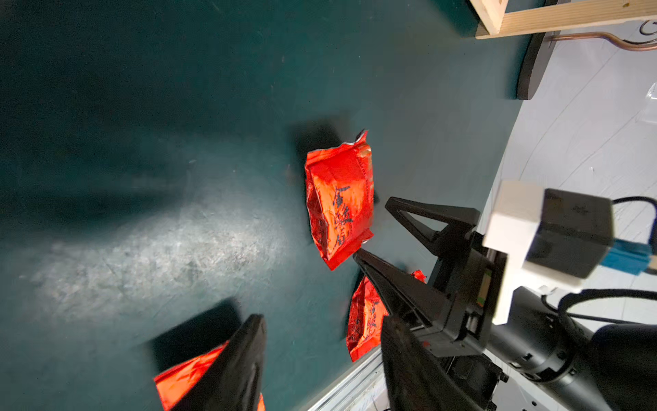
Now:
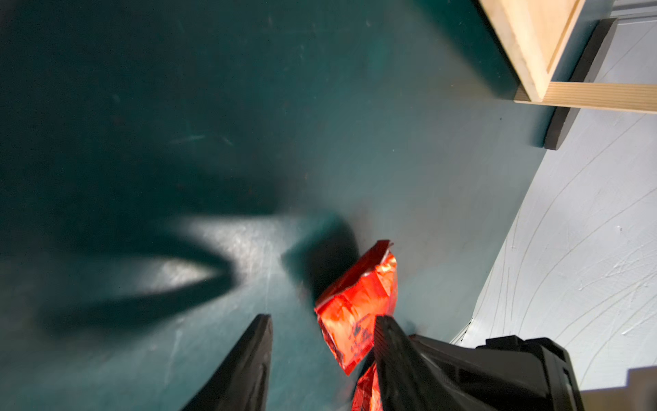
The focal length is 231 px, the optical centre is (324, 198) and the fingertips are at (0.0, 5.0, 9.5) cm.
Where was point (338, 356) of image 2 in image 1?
[323, 227]
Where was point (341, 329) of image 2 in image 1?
[326, 190]
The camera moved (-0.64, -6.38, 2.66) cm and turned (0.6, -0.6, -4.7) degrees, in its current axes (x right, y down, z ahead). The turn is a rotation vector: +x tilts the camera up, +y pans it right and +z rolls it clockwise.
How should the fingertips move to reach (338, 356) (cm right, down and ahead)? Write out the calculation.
In image 1: (323, 227)
Lens distortion: small
With the camera's turn undone = (323, 227) rotated by (-0.6, 0.6, 4.7) degrees = (323, 229)
Parallax in y = 229 - 356 = -127 px
Pixels from centre = 229 - 198 = 31 px
Depth = (focal length · move down - pixels from centre · move ahead) / parallax = (231 · (-6.38) - 31 · 2.66) / (-127) = (-1473.78 - 82.46) / (-127) = -1556.24 / (-127) = 12.3 cm
Right of the camera ≈ 0.8 cm
Down from the camera ≈ 7.9 cm
From the fingertips = (right, down, depth) - fingertips = (0.8, 7.9, 12.3) - (0.0, 5.0, 9.5) = (0.8, 2.9, 2.8) cm
Between the fingers? no
